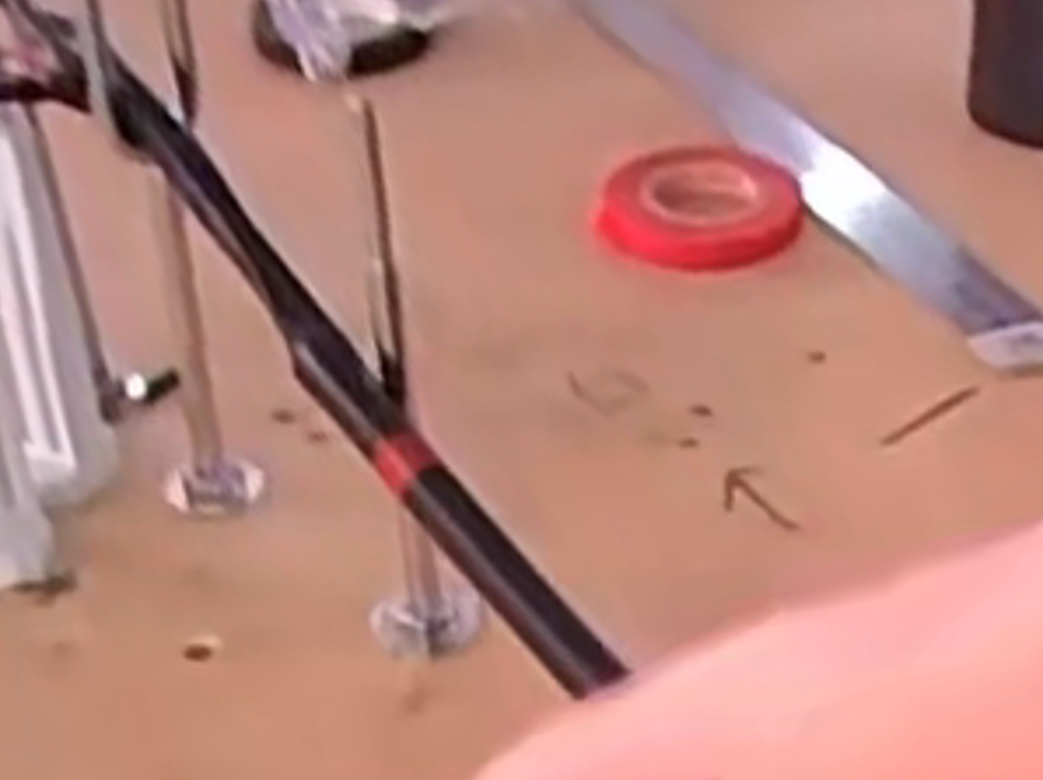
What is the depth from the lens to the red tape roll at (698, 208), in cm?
68.9
